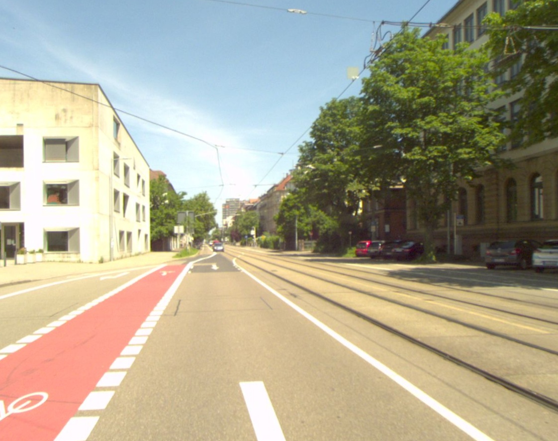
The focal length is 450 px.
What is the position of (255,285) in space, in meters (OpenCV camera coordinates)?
(-0.97, 2.37, 16.19)

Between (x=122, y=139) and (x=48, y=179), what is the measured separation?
10.9 meters

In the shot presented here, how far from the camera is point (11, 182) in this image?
3219 centimetres

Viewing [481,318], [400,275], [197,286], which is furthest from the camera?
[400,275]

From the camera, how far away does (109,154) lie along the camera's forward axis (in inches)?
1435

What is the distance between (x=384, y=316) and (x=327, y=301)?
257 centimetres

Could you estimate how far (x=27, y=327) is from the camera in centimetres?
869

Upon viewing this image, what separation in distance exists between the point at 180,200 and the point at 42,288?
5518cm

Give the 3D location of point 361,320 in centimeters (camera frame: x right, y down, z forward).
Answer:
(161, 205, 937)

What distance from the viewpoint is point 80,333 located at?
817cm

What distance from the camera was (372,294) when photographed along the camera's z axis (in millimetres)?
13618

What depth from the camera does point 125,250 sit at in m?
42.6

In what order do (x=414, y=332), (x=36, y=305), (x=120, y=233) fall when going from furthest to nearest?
(x=120, y=233) > (x=36, y=305) > (x=414, y=332)

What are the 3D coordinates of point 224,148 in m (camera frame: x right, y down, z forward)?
(-2.77, -3.41, 21.53)

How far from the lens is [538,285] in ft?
53.6

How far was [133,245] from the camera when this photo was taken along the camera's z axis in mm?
47445

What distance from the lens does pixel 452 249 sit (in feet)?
125

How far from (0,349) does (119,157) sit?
3668 cm

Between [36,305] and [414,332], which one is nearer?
[414,332]

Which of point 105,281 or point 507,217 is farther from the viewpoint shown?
point 507,217

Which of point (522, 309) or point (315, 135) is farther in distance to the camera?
point (315, 135)

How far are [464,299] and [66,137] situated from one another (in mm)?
30547

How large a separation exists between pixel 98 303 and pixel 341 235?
36.0 m
